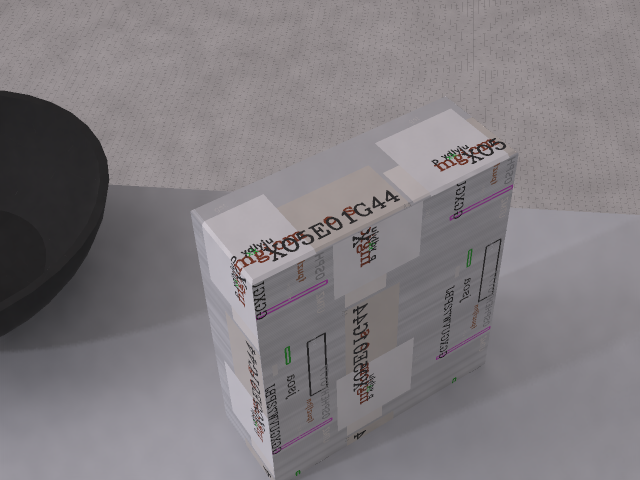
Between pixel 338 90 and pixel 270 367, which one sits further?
pixel 338 90

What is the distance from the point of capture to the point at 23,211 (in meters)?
0.339

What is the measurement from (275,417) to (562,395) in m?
0.095

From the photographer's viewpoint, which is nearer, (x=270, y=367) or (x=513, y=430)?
(x=270, y=367)

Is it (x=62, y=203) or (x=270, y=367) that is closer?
(x=270, y=367)

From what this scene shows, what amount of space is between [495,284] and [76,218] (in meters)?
0.147

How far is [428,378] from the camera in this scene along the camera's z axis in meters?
0.276

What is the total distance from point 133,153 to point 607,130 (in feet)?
2.477

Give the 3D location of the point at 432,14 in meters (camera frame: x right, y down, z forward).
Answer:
(0.209, -0.419, 1.744)

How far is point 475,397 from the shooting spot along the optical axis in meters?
0.284

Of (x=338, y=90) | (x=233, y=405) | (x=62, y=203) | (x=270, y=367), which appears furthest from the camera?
(x=338, y=90)

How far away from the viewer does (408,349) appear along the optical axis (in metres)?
0.259

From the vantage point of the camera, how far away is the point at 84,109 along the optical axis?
157.2 centimetres

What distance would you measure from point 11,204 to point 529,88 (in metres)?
1.342

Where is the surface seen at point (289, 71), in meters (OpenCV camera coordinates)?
(-0.053, -0.293, 1.631)

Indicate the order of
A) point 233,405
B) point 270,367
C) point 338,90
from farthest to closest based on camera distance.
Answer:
point 338,90, point 233,405, point 270,367

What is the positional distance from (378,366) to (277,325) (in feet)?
0.158

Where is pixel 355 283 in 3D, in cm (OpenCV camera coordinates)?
(0.9, 1.0, 22.4)

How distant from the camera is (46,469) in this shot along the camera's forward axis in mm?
271

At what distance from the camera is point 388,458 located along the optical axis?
27.0 cm

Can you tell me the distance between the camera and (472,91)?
1576 mm

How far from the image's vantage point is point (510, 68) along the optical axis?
1.618 metres
